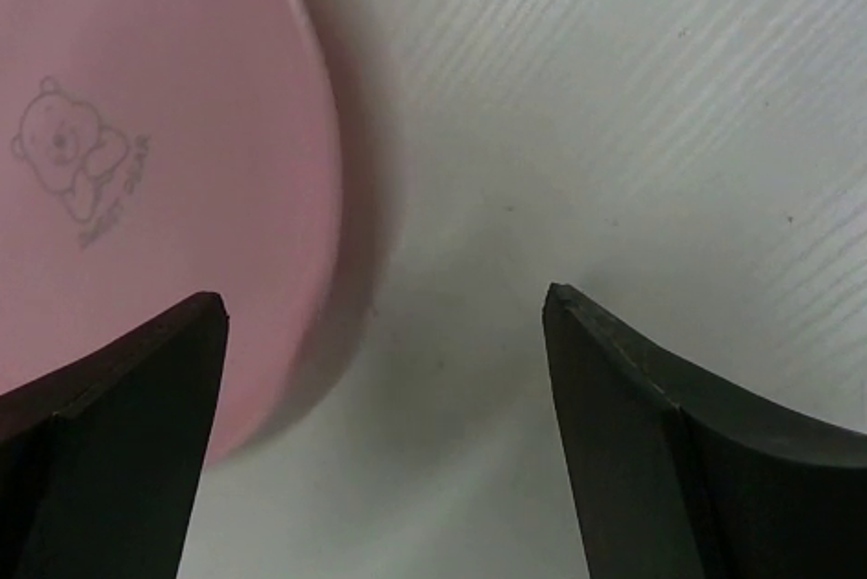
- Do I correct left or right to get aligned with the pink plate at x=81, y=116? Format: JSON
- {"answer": "left"}
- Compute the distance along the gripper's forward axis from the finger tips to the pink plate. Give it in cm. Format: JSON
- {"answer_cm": 7.9}
